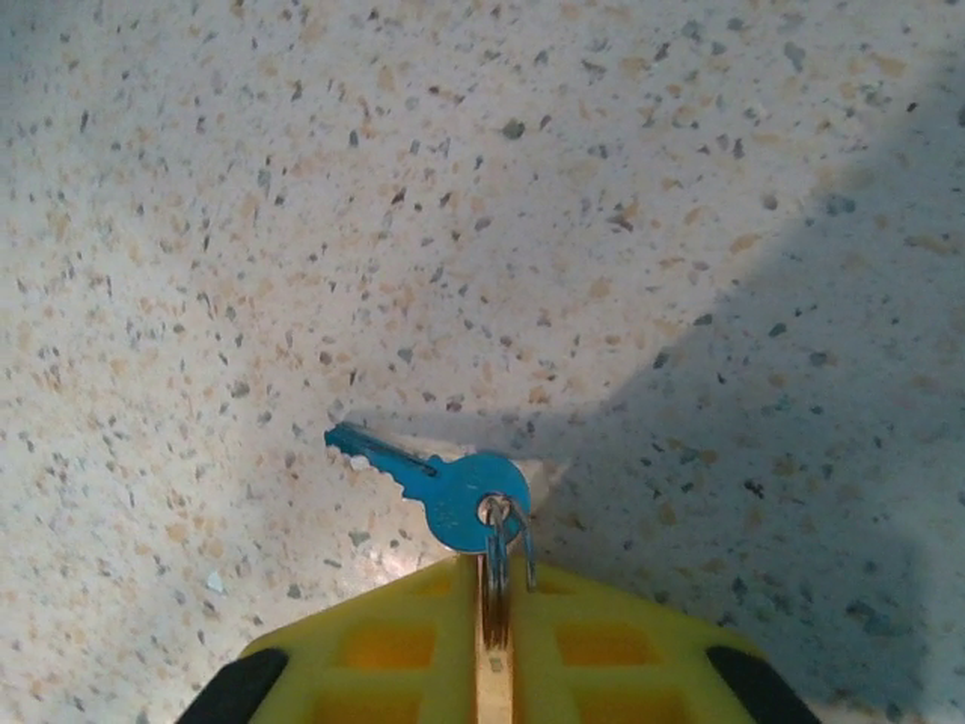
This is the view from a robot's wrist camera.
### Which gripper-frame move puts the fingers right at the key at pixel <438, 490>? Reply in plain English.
To bring the fingertips to the key at pixel <438, 490>, the gripper must move 0.4 inches left, 0.5 inches up and 0.3 inches forward.

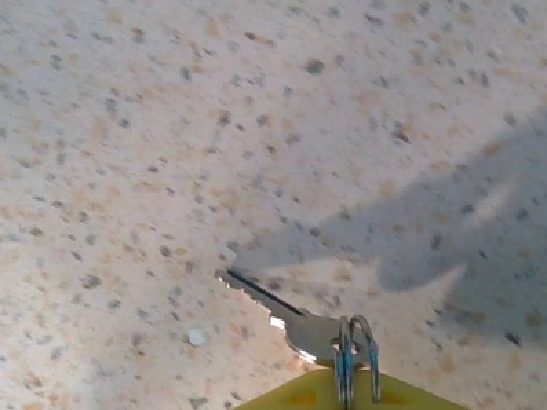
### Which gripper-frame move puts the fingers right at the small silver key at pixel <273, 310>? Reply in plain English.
To bring the fingertips to the small silver key at pixel <273, 310>, the gripper must move 0.6 inches left, 0.1 inches up and 0.8 inches forward.

